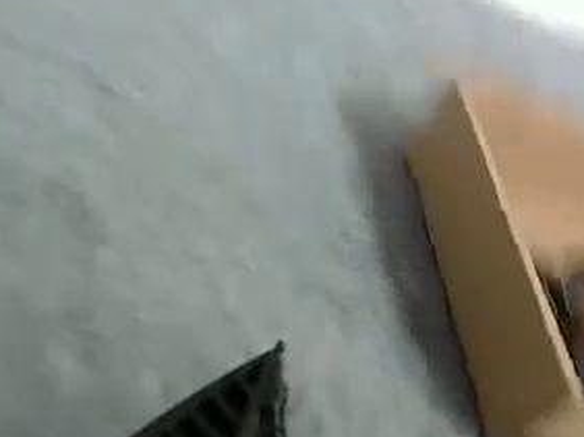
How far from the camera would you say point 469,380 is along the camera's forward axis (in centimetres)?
31.4

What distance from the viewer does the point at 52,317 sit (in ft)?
0.813

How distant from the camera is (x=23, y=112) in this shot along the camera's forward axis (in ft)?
0.965

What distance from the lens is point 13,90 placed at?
11.75 inches

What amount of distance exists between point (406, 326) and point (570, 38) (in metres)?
0.331

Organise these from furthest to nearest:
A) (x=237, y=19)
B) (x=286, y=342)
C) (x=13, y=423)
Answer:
1. (x=237, y=19)
2. (x=286, y=342)
3. (x=13, y=423)

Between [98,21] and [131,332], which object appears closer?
[131,332]

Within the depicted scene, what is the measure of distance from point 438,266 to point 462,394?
6.0 cm

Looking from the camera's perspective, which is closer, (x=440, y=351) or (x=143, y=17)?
(x=440, y=351)

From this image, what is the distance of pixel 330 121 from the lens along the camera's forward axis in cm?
37.8

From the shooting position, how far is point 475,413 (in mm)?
305

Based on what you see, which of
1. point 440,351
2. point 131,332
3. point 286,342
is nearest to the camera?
point 131,332

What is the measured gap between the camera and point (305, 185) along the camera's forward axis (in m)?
0.341

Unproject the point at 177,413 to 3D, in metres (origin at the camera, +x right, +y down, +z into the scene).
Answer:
(-0.014, 0.024, 0.116)

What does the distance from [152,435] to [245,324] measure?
169 millimetres

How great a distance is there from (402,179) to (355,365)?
109 millimetres

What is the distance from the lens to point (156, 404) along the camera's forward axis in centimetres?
24.6

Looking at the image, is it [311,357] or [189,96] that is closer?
[311,357]

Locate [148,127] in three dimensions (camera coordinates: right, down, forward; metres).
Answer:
(-0.049, -0.031, 0.320)

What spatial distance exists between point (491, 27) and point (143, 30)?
242 millimetres

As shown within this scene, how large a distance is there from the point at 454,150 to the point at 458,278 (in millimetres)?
55

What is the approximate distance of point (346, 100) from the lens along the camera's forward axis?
39.6 centimetres

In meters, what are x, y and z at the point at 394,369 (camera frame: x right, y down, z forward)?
(0.033, 0.049, 0.300)
